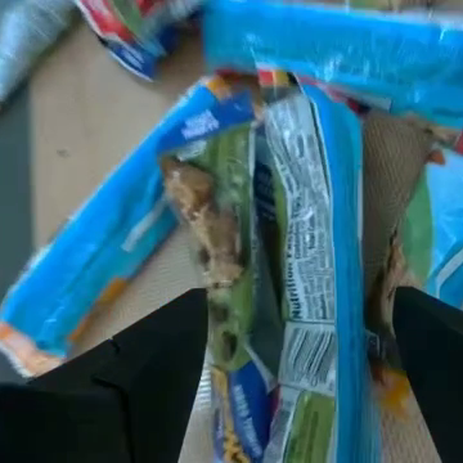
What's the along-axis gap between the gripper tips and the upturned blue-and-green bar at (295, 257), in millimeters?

20

